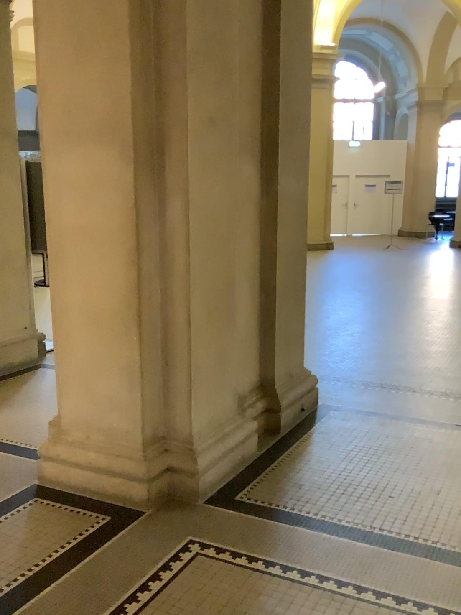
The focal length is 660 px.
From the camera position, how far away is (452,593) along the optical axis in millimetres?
2539

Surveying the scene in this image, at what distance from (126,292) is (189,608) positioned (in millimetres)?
1490

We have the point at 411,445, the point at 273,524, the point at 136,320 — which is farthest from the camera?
the point at 411,445

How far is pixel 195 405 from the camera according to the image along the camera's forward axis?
11.4 ft

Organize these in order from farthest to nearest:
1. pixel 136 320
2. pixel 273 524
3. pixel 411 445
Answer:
pixel 411 445
pixel 136 320
pixel 273 524

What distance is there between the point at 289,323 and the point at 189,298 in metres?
1.31

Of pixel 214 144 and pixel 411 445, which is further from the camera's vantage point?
pixel 411 445

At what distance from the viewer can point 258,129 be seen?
406cm

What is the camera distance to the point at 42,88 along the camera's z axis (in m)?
3.27

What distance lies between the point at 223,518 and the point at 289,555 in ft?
1.48

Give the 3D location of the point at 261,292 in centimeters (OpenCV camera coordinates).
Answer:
(20, -10, 432)

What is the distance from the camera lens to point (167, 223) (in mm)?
3319

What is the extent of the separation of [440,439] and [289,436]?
0.94m

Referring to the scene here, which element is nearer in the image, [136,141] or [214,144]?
[136,141]

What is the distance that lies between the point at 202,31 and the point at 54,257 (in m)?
1.34

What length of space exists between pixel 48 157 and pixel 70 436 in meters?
1.45

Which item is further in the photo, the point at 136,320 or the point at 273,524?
the point at 136,320

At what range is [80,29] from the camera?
10.2 feet

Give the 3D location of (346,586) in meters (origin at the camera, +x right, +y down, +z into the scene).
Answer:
(0.46, 1.10, 2.58)

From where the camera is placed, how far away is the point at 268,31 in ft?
13.1

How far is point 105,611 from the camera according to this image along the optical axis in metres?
2.43

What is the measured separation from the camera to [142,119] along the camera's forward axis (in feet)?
10.5

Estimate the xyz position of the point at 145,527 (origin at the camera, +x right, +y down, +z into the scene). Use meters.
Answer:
(-0.40, 1.03, 3.08)
